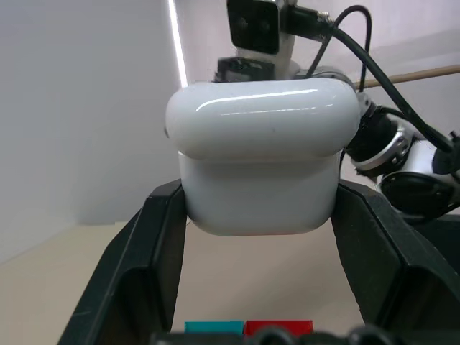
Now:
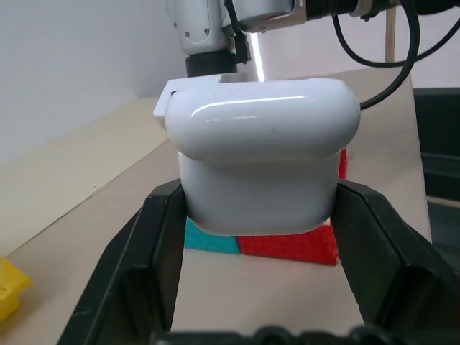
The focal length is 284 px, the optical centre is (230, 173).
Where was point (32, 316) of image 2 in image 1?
out of view
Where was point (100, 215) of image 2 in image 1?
out of view
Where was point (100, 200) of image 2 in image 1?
out of view
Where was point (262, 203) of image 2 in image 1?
moved
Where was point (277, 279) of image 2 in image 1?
out of view
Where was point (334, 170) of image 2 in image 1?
on the gripper
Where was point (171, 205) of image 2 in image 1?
on the gripper
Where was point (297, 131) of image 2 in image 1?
moved
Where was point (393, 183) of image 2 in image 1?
out of view
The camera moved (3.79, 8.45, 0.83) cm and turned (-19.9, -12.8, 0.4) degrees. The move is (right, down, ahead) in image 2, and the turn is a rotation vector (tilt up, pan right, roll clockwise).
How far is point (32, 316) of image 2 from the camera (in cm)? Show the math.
Match in image 1: out of view, so can't triangulate
Depth: about 21.5 cm
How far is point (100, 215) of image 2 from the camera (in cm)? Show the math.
Match in image 1: out of view, so can't triangulate
Depth: about 33.3 cm
